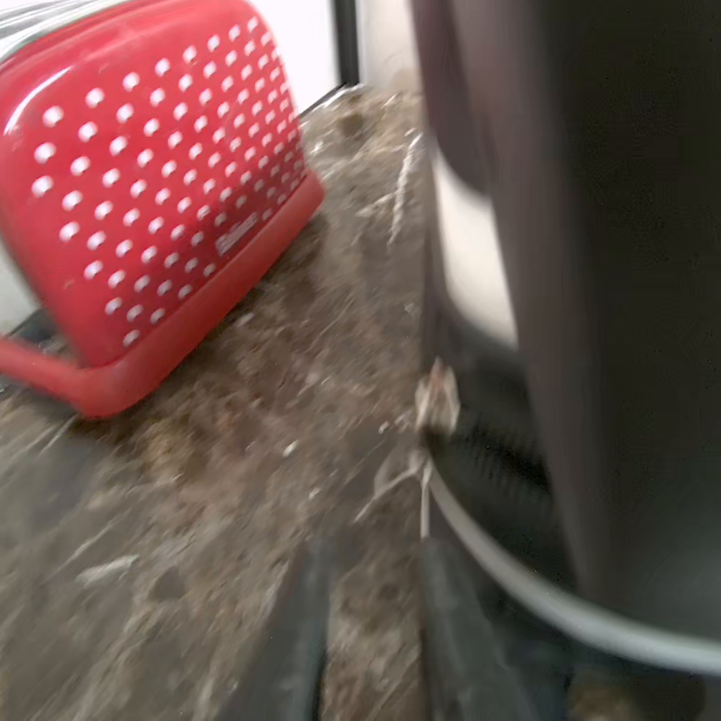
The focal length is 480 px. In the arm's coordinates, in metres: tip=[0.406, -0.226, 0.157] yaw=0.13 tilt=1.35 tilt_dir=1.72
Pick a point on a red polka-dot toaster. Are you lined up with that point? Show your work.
Red polka-dot toaster: at (66, 152)
Spot straight below the gripper: below the image
Offset right in the image ≈ -0.154 m
Offset up in the image ≈ 0.187 m
Image right, in the arm's axes = (cos(yaw), sin(yaw)) = (cos(0.13), sin(0.13)) = (0.992, 0.130)
Image up, in the arm's axes = (-sin(yaw), cos(yaw)) = (-0.130, 0.992)
Move = offset right · image right + offset up · image up = -0.154 · (0.992, 0.130) + 0.187 · (-0.130, 0.992) = (-0.177, 0.165) m
Target = tip + move = (0.406, -0.226) + (-0.177, 0.165) = (0.229, -0.061) m
Distance to move = √((-0.177)² + 0.165²) = 0.242 m
Lined up (within 0.02 m)? 0.242 ≥ 0.02, so no
